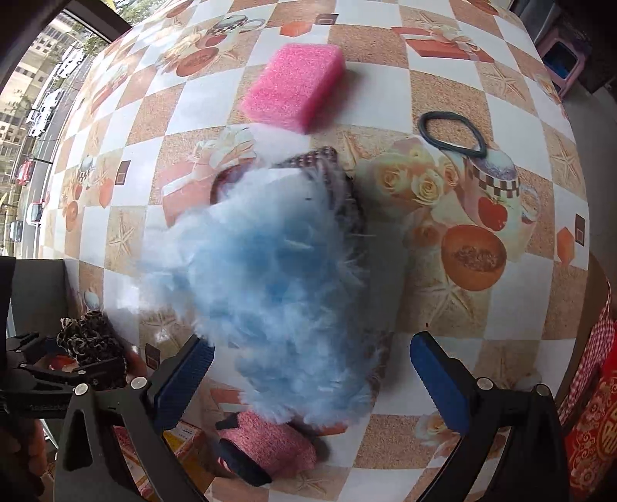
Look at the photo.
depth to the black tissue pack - not in view
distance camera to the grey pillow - not in view
